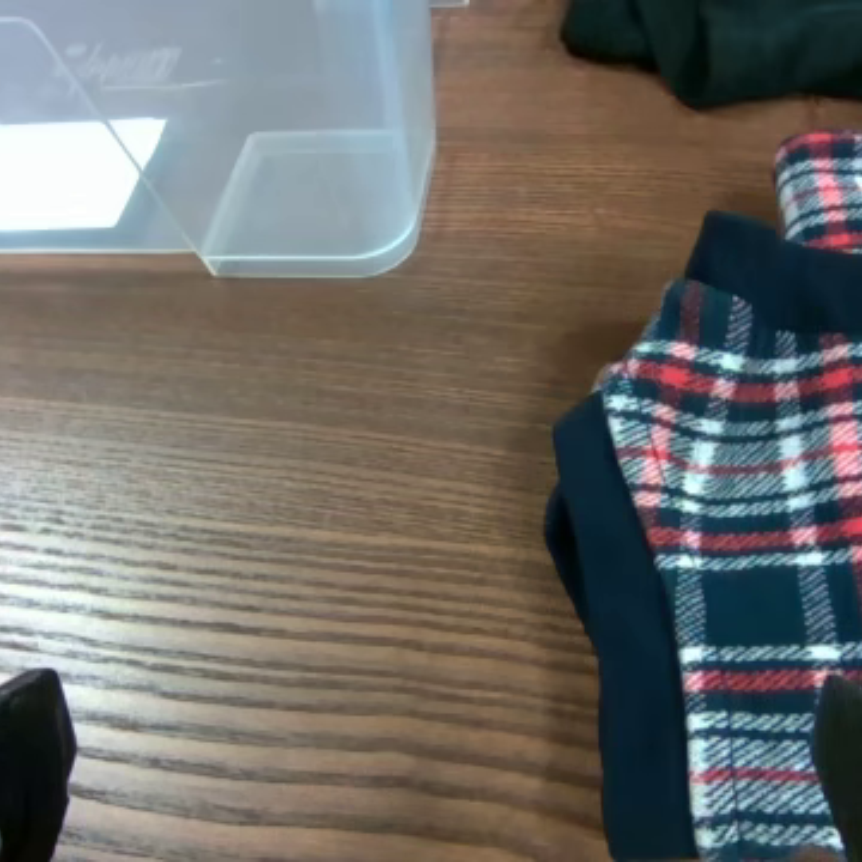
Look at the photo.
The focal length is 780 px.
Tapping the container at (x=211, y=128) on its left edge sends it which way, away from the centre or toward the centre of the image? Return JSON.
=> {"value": "toward the centre"}
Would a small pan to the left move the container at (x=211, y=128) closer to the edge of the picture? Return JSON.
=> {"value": "no"}
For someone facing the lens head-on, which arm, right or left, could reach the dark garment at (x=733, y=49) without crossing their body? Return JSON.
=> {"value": "left"}
